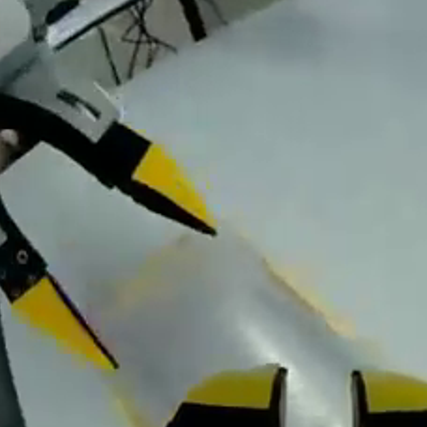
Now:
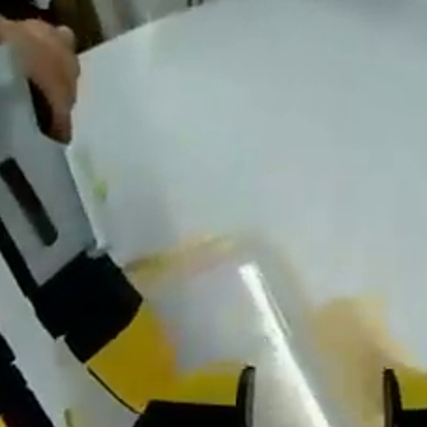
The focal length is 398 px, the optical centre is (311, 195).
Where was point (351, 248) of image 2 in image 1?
[306, 230]
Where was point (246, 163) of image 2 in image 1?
[206, 193]
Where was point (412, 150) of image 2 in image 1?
[338, 147]
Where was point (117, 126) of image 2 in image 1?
[88, 195]
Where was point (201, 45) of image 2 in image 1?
[142, 113]
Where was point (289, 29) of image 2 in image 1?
[214, 80]
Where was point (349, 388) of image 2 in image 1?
[334, 330]
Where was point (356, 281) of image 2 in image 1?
[317, 252]
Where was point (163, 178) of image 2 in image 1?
[142, 223]
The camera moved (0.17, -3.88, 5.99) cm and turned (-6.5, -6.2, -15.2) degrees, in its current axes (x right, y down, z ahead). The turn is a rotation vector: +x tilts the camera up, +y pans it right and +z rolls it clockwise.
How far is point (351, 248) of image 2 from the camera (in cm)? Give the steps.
Same point in image 1: (306, 230)
Lens distortion: small
Corrected for the turn = (306, 230) rotated by (6.5, 6.2, 15.2) degrees = (346, 188)
Parallax in y = 188 − 248 = -60 px
Pixels from centre = 188 − 195 = -7 px
Depth = (focal length × move down − pixels from centre × move ahead) ÷ parallax = (398 × (-3.88) − (-7) × 5.99) ÷ (-60) = (-1544.24 − (-41.93)) ÷ (-60) = -1502.31 ÷ (-60) = 25.0 cm
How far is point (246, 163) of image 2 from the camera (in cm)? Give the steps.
Same point in image 1: (206, 193)
Lens distortion: small
Corrected for the turn = (206, 193) rotated by (6.5, 6.2, 15.2) degrees = (260, 127)
Parallax in y = 127 − 163 = -36 px
Pixels from centre = 127 − 195 = -68 px
Depth = (focal length × move down − pixels from centre × move ahead) ÷ parallax = (398 × (-3.88) − (-68) × 5.99) ÷ (-36) = (-1544.24 − (-407.32)) ÷ (-36) = -1136.92 ÷ (-36) = 31.6 cm
